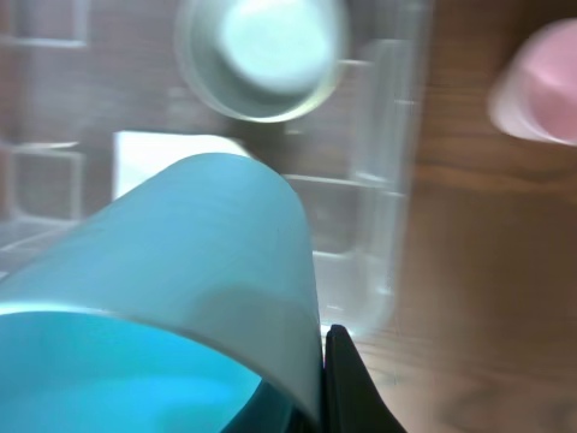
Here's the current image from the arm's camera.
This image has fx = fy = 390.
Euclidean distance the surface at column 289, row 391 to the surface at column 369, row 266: 29.9 cm
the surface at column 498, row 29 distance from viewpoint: 31.3 cm
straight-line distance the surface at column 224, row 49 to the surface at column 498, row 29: 23.1 cm
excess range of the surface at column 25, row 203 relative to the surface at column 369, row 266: 5.6 cm
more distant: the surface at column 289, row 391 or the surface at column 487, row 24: the surface at column 487, row 24
